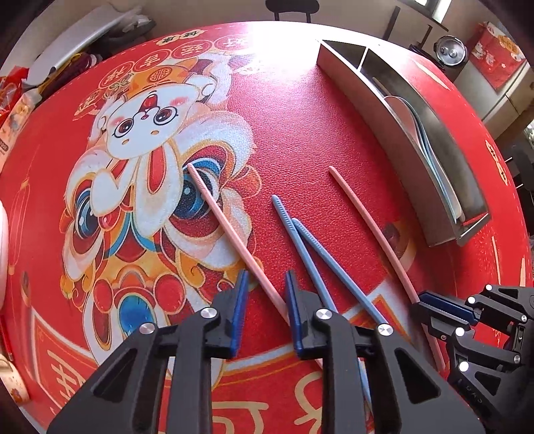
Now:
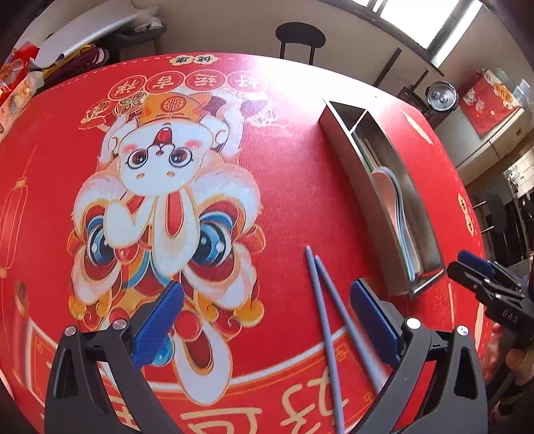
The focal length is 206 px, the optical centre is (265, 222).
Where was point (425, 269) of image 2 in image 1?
[466, 216]
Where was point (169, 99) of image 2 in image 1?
[155, 71]
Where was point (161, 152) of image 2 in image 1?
[146, 116]
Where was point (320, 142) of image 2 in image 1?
[320, 80]
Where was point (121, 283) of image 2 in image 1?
[103, 252]
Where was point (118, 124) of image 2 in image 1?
[107, 105]
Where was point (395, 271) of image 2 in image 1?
[434, 211]
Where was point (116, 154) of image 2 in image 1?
[104, 129]
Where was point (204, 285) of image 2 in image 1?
[187, 242]
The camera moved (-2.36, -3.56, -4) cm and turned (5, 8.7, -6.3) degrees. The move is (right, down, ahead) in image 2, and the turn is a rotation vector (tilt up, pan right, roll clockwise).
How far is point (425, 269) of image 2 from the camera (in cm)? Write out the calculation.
Same point in image 1: (466, 216)
Lens distortion: too large to triangulate
Depth by eye ≈ 21.4 cm
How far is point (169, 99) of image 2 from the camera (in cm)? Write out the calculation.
Same point in image 1: (155, 71)
Lens distortion: too large to triangulate
Depth by eye ≈ 24.0 cm
